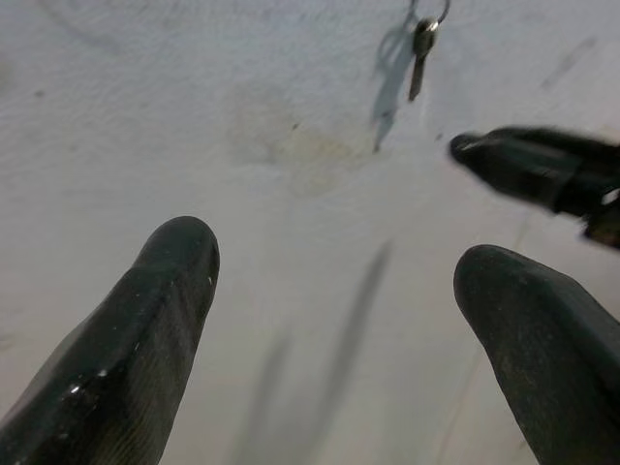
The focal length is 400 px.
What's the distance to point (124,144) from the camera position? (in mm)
Depth: 239mm.
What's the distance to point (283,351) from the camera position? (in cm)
Roughly 37.5cm from the viewpoint.
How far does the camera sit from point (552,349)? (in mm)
67mm or so.
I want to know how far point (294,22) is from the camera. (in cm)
Looks like 23.2cm.
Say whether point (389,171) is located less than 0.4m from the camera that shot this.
Yep.
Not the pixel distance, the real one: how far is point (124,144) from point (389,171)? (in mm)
That's roughly 188mm.
